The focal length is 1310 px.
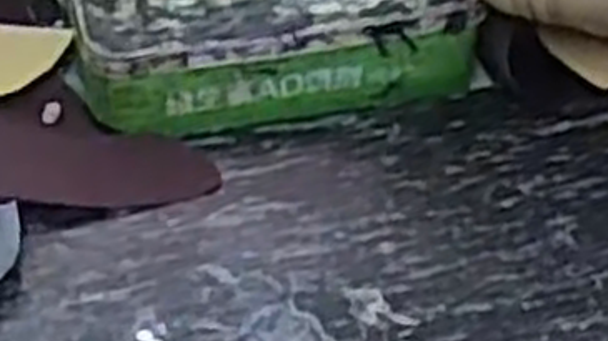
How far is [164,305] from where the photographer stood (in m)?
0.395

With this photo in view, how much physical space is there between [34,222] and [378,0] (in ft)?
0.472

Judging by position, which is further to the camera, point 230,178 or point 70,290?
point 230,178

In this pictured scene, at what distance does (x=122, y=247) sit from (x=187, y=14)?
0.299ft

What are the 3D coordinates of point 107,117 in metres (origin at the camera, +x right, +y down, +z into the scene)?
(-0.069, -0.019, 0.456)

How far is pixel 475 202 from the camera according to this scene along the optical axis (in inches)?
17.33

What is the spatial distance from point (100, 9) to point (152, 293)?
10.9 centimetres

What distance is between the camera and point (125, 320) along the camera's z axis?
15.32 inches

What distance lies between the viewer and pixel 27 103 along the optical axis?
46.3 cm

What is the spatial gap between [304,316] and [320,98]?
0.104 meters

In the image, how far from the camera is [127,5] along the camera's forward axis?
452mm

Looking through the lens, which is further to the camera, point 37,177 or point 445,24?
point 445,24

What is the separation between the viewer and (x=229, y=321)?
0.394m

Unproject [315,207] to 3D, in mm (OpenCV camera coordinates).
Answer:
(4, 12, 429)

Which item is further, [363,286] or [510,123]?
[510,123]

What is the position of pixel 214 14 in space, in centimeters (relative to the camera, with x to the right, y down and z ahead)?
(-3.1, -5.4, 45.3)

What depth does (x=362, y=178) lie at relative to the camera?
44.0 centimetres

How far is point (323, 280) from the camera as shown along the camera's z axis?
409 millimetres

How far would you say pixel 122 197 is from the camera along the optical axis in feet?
1.393

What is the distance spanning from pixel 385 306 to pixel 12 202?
0.121m

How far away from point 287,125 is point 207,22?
1.78 inches
